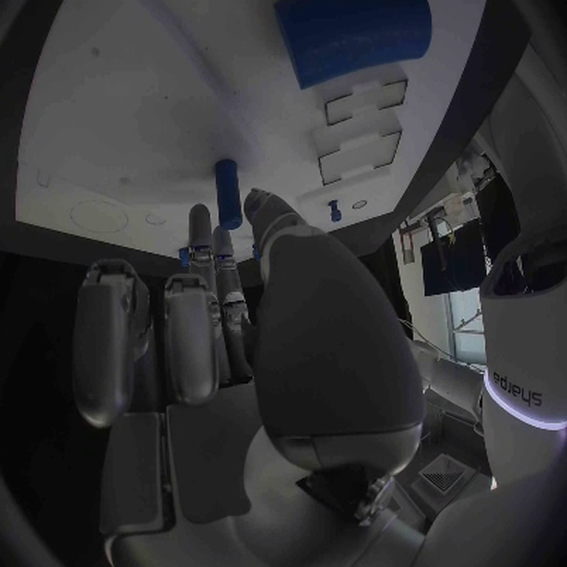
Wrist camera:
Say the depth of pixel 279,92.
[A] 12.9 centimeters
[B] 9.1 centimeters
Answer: B
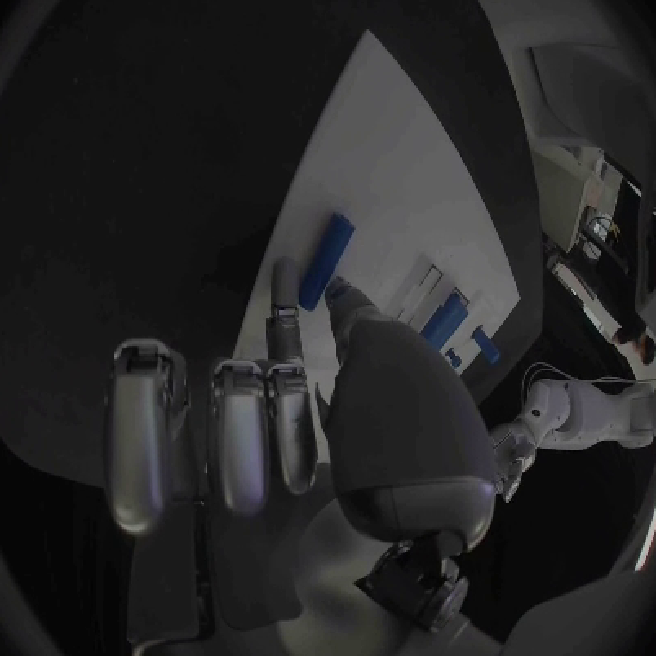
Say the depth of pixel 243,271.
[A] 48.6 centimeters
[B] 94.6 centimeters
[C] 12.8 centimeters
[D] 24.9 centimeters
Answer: C
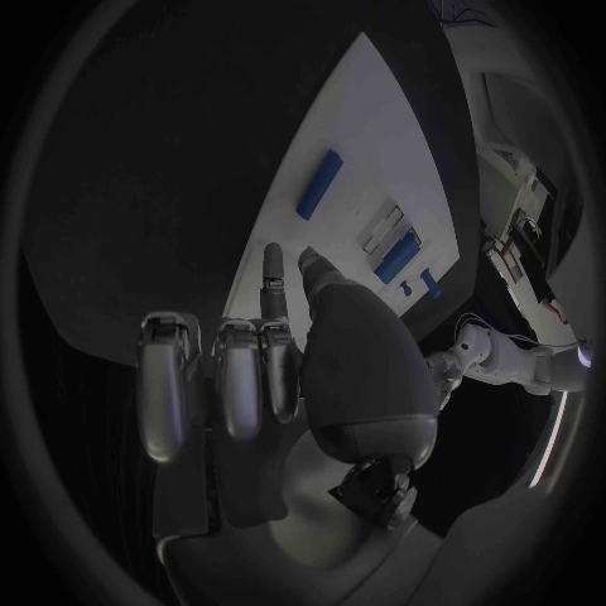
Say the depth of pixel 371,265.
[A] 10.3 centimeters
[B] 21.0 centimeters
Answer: B
